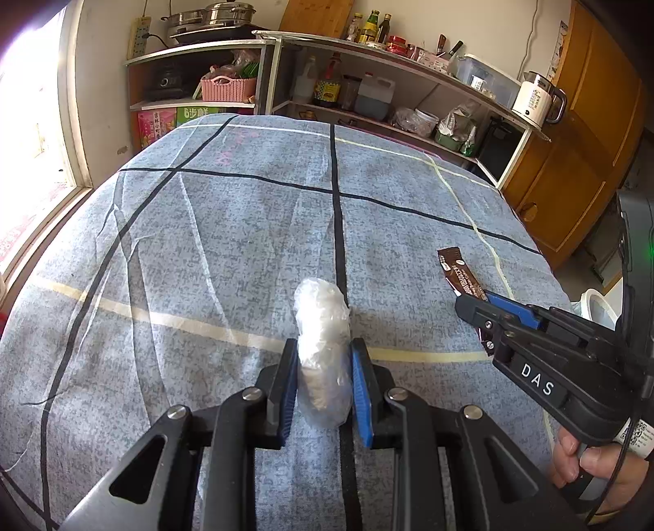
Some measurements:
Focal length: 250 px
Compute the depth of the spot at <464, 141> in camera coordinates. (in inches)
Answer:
37.1 inches
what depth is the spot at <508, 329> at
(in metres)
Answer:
0.107 metres
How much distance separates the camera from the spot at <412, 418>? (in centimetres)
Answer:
6.3 centimetres
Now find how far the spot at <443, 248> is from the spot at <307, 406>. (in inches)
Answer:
6.9 inches
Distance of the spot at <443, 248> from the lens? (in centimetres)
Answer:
20.5 centimetres
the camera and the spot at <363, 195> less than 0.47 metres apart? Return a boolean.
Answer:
true
